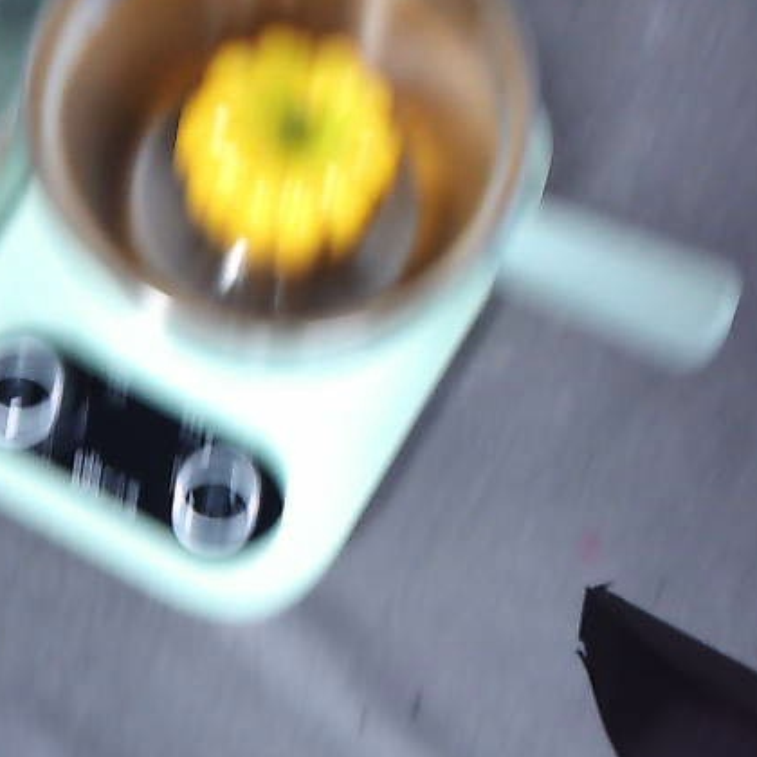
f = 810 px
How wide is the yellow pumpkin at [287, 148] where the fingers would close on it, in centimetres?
7.5 centimetres
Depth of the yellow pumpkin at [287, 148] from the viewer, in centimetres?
28.1 centimetres
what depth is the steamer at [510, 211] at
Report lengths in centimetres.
24.6 centimetres
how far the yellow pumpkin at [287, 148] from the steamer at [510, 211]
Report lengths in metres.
0.082 metres
